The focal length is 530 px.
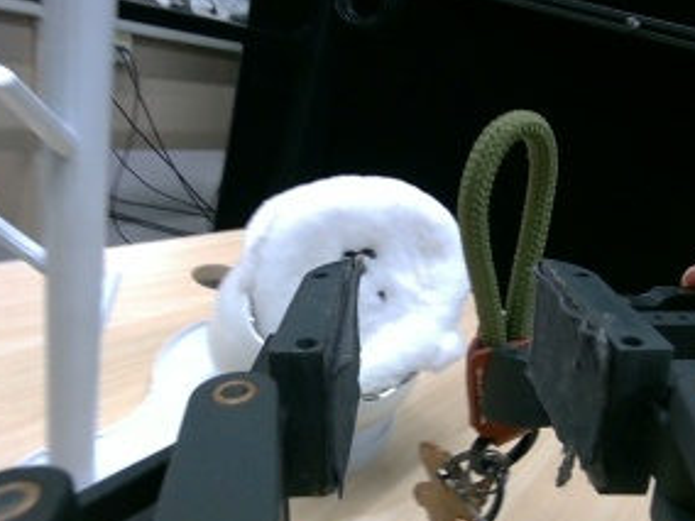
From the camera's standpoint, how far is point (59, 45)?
0.175 m

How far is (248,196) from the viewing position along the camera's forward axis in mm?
1458

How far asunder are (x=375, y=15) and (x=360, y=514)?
1150mm

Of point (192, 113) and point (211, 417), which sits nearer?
point (211, 417)

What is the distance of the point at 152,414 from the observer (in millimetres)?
323

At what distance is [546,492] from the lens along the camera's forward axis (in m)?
0.351

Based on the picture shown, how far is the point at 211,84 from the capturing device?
1.655m

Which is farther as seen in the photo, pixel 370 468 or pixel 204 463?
pixel 370 468

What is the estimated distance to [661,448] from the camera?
0.222 feet

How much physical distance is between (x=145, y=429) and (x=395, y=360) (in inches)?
5.75

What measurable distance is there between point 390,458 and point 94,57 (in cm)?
28.3

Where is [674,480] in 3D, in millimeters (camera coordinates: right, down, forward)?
(43, 29, 65)

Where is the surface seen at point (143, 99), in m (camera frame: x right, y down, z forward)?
(-0.558, -0.446, 1.535)

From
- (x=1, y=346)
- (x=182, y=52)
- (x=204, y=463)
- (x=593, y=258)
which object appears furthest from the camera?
(x=182, y=52)

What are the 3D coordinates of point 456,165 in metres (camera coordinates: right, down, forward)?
(0.254, -0.221, 1.216)

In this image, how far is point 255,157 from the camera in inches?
55.51

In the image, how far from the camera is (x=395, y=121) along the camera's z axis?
128.4cm

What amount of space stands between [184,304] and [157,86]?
1.271 m

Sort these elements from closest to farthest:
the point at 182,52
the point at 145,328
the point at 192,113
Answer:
1. the point at 145,328
2. the point at 182,52
3. the point at 192,113

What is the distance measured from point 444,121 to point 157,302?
0.924m

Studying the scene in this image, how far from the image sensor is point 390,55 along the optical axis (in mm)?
1252

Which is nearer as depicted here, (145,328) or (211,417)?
(211,417)

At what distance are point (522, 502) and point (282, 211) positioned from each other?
24.5 cm
